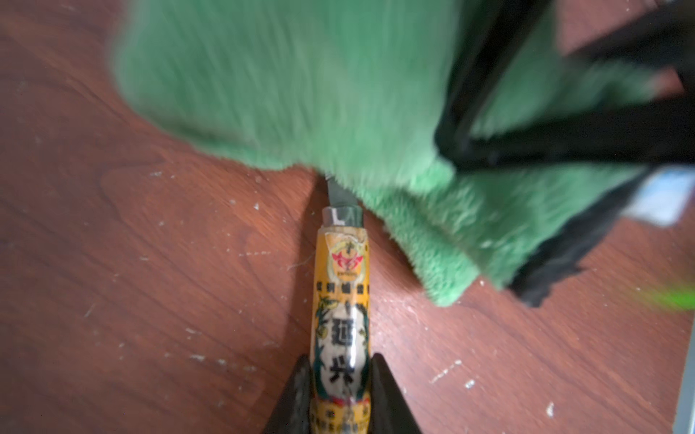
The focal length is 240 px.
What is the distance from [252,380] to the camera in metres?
0.094

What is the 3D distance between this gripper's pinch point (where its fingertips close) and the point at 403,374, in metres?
0.035

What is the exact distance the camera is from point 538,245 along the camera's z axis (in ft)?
0.216

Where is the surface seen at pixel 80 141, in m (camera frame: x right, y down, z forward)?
(-0.094, -0.028, 0.088)

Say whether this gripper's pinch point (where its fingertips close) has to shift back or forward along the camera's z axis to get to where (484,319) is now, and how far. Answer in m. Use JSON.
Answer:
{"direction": "forward", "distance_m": 0.031}

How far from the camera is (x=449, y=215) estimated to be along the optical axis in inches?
3.02

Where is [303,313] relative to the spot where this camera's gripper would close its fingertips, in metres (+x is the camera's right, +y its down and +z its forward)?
(-0.016, -0.016, 0.006)

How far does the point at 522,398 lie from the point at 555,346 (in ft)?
0.114

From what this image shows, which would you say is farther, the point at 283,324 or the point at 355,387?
the point at 283,324

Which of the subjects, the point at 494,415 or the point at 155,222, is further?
the point at 494,415

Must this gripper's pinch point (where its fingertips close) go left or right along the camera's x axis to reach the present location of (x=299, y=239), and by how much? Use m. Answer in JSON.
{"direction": "left", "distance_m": 0.018}

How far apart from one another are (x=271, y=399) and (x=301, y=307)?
3.4cm

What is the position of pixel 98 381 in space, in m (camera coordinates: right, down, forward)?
(-0.082, 0.050, 0.082)

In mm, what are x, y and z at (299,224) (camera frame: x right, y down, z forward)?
(-18, 0, 105)

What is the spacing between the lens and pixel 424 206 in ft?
0.274

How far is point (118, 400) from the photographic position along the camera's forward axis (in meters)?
0.083

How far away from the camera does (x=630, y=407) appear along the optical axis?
149mm

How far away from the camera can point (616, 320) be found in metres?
0.154

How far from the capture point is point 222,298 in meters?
0.094

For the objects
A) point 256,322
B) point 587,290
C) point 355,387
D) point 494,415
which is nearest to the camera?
point 355,387

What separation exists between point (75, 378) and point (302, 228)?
88 mm

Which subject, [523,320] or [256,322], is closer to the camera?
[256,322]

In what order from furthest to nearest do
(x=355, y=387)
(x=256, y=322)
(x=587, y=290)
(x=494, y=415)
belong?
(x=587, y=290)
(x=494, y=415)
(x=256, y=322)
(x=355, y=387)

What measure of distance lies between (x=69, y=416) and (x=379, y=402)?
0.101 m

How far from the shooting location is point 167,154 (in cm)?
9.5
